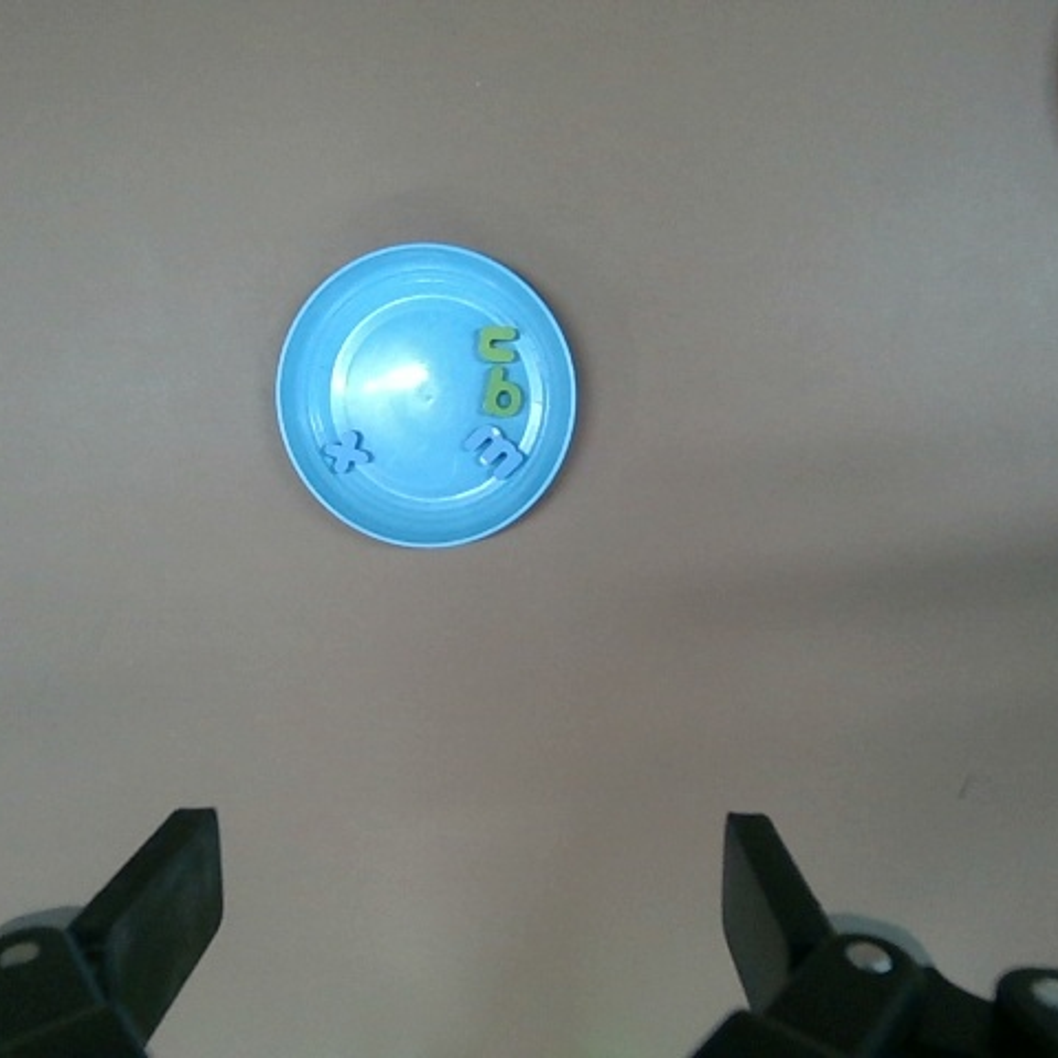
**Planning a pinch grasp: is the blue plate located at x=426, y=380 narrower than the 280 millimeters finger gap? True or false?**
true

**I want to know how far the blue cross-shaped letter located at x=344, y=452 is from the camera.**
about 586 millimeters

